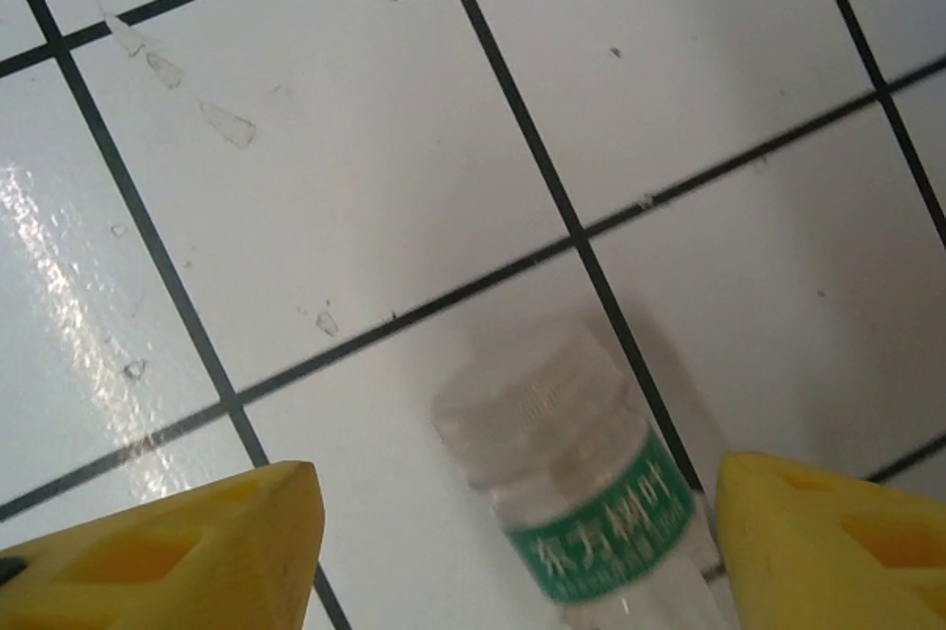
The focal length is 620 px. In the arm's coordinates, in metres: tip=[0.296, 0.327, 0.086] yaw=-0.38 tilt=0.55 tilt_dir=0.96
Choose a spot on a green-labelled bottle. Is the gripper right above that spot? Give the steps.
Green-labelled bottle: pixel (574, 497)
Spot straight below the gripper: (493, 443)
Offset right in the image ≈ 0.015 m
Offset up in the image ≈ -0.010 m
Image right, in the arm's axes = (cos(yaw), sin(yaw)) = (cos(-0.38), sin(-0.38)) = (0.929, -0.371)
Image up, in the arm's axes = (-sin(yaw), cos(yaw)) = (0.371, 0.929)
Move = offset right × image right + offset up × image up = 0.015 × (0.929, -0.371) + (-0.010) × (0.371, 0.929) = (0.010, -0.015) m
Target = tip + move = (0.296, 0.327) + (0.010, -0.015) = (0.306, 0.312) m
Distance to move = √(0.010² + (-0.015)²) = 0.018 m
Lined up (within 0.02 m)? 0.018 < 0.02, so yes
